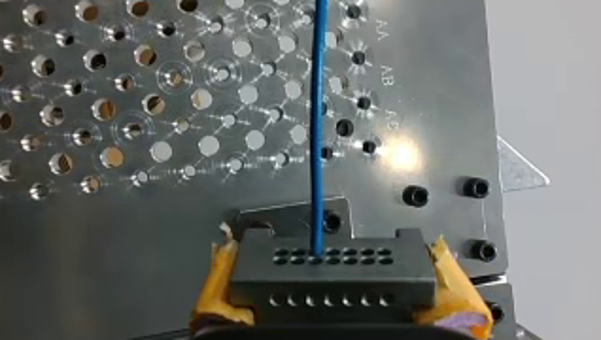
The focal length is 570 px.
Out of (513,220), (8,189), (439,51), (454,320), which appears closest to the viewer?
(454,320)

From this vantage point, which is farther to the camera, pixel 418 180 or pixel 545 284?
pixel 545 284

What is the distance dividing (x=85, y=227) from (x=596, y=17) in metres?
0.265

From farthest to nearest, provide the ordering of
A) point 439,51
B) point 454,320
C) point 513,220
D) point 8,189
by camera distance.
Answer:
point 513,220 → point 439,51 → point 8,189 → point 454,320

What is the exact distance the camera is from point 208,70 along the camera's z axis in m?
0.244

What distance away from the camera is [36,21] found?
236 millimetres

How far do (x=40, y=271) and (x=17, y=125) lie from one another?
0.198 ft

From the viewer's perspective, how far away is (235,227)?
0.818ft

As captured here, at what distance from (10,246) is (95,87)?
7.4cm

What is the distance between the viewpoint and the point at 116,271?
24.4 centimetres

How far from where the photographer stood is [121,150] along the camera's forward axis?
0.242m

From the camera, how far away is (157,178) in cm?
24.4

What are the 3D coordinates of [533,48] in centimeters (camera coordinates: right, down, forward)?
(11.8, -6.1, 28.5)

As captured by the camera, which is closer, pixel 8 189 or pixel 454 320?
pixel 454 320

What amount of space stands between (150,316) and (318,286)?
0.515 feet

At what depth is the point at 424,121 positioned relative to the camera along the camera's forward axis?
0.259 metres

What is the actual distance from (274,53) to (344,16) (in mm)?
35

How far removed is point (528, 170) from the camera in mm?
285

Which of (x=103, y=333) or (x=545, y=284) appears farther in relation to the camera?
(x=545, y=284)

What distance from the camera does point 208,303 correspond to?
0.114 metres

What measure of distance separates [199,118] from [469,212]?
13.1cm

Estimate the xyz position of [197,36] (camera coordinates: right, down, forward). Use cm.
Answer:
(-4.3, -5.6, 24.3)

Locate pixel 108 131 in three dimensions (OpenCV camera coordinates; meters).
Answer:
(-0.079, -0.016, 0.241)
